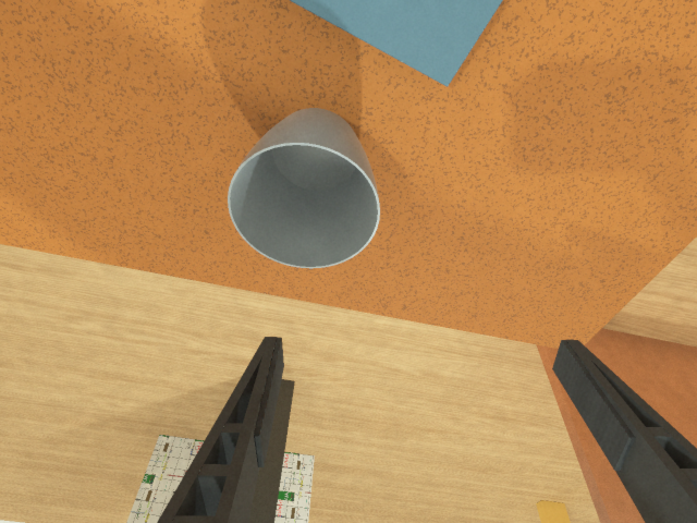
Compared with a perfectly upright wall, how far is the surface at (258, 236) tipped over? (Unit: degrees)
5°.
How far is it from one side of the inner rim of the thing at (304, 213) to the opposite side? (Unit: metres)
0.083 m.
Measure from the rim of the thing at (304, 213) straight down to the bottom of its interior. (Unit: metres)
0.070 m.
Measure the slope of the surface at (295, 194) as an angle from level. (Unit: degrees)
76°.
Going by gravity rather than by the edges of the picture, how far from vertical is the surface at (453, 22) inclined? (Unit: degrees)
90°.
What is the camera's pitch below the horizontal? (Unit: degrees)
48°.
